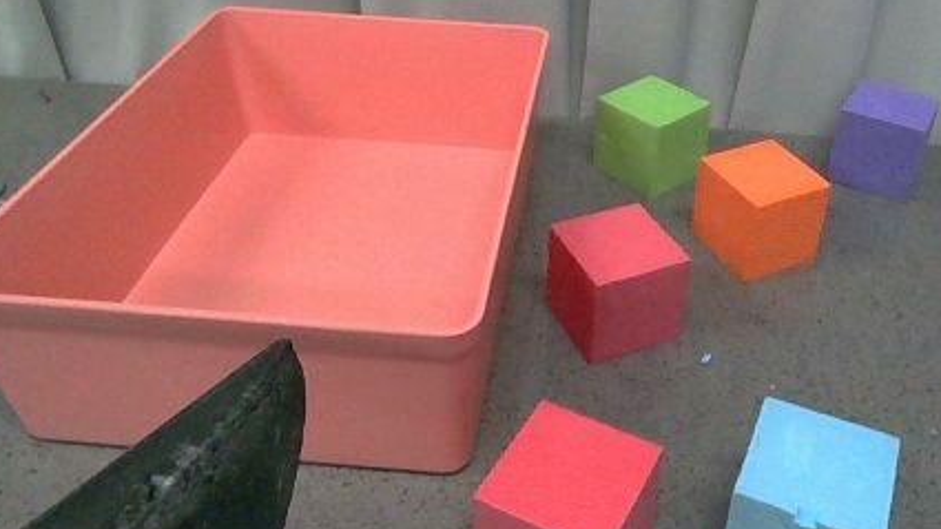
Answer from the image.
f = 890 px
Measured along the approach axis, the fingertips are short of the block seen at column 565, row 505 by 16.4 centimetres.
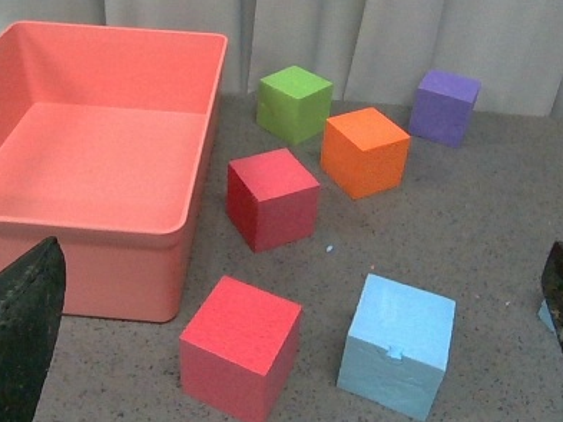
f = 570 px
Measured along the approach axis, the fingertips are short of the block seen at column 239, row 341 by 16.7 centimetres.
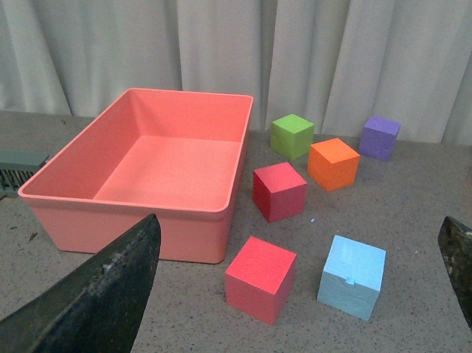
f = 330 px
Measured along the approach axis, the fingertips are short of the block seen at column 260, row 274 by 16.6 centimetres.
